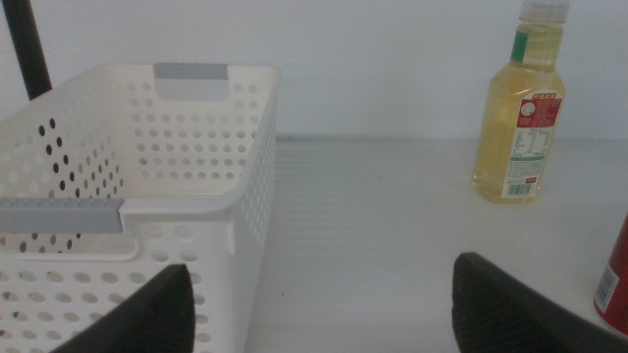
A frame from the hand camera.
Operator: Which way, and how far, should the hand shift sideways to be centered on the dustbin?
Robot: 18.3 cm left
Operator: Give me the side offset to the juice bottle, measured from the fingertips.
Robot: 19.4 cm right
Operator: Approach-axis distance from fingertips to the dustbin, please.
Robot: 34.5 cm
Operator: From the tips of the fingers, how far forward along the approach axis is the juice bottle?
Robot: 32.4 cm
